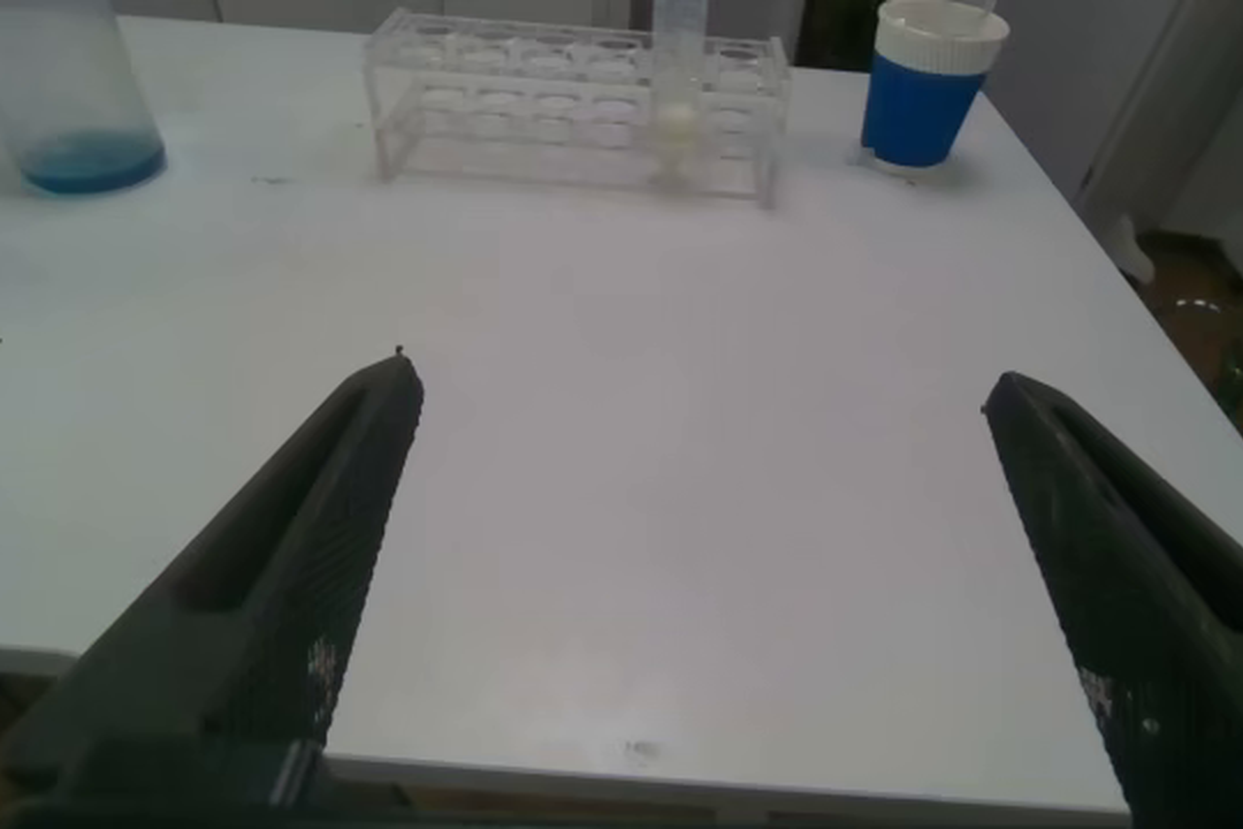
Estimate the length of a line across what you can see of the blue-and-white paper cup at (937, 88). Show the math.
Physical size: about 6.3 cm
Endpoints: (870, 79), (975, 94)
Apparent size = sqrt((975 - 870)^2 + (94 - 79)^2) = 106 px
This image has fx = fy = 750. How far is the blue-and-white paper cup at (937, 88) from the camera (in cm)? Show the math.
Distance = focal length * physical size / apparent size = 750 * 6.3 / 106 = 44.6 cm
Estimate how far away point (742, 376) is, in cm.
33.8
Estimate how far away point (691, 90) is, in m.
0.425
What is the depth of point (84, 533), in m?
0.260
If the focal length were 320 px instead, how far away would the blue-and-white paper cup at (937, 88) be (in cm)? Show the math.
Distance = focal length * physical size / apparent size = 320 * 6.3 / 106 = 19.0 cm
